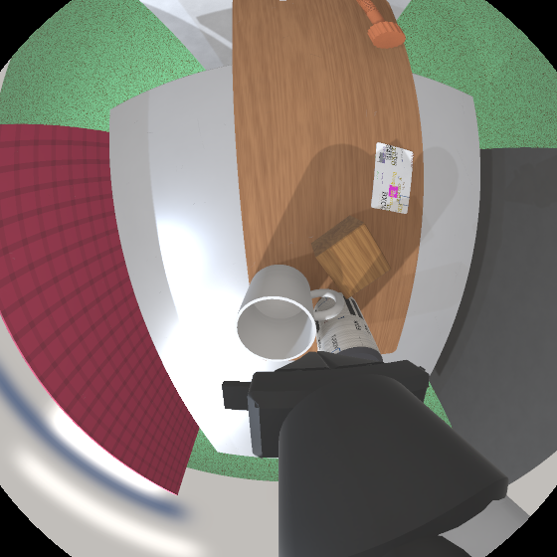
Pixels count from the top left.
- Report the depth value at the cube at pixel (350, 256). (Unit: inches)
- It's roughly 8.2 in from the lens.
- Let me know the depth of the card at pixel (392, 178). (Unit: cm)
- Around 22.6 cm.
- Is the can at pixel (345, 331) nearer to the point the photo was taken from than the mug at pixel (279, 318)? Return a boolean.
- true
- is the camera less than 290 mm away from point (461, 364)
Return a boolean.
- false
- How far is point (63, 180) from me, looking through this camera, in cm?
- Around 20.9 cm.
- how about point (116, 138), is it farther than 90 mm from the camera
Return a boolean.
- true
